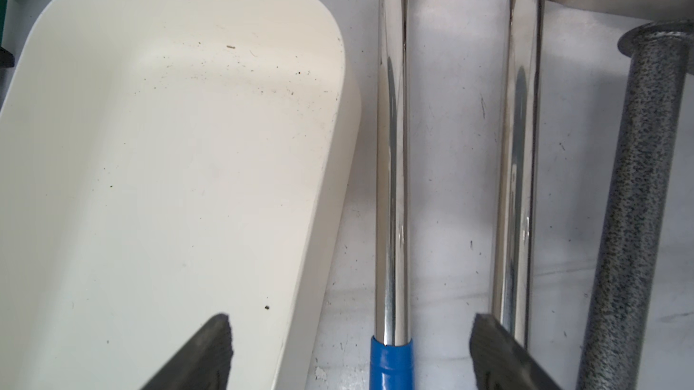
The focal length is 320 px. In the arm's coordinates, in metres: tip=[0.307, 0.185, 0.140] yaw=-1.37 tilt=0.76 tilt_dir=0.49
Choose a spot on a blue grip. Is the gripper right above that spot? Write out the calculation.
Blue grip: at (392, 388)
Where the gripper would land: (400, 286)
Gap right in the picture: about -0.006 m
Gap up in the picture: about -0.052 m
Picture right, in the arm's axes = (cos(yaw), sin(yaw)) = (cos(-1.37), sin(-1.37)) = (0.199, -0.980)
Picture up, in the arm's axes = (-sin(yaw), cos(yaw)) = (0.980, 0.199)
Move = gap right * picture right + gap up * picture up = -0.006 * (0.199, -0.980) + (-0.052) * (0.980, 0.199) = (-0.052, -0.004) m
Goal = tip + move = (0.307, 0.185) + (-0.052, -0.004) = (0.255, 0.181) m
Distance to move = sqrt((-0.052)^2 + (-0.004)^2) = 0.052 m
Lined up (within 0.02 m)? 0.052 >= 0.02, so no
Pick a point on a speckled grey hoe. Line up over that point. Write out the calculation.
Speckled grey hoe: at (635, 210)
Where the gripper would land: (400, 286)
Gap right in the picture: about 0.119 m
Gap up in the picture: about 0.040 m
Picture right, in the arm's axes = (cos(yaw), sin(yaw)) = (cos(-1.37), sin(-1.37)) = (0.199, -0.980)
Picture up, in the arm's axes = (-sin(yaw), cos(yaw)) = (0.980, 0.199)
Move = gap right * picture right + gap up * picture up = 0.119 * (0.199, -0.980) + 0.040 * (0.980, 0.199) = (0.063, -0.109) m
Goal = tip + move = (0.307, 0.185) + (0.063, -0.109) = (0.370, 0.076) m
Distance to move = sqrt(0.063^2 + (-0.109)^2) = 0.126 m
Lined up before the move (within 0.02 m)? 0.126 >= 0.02, so no
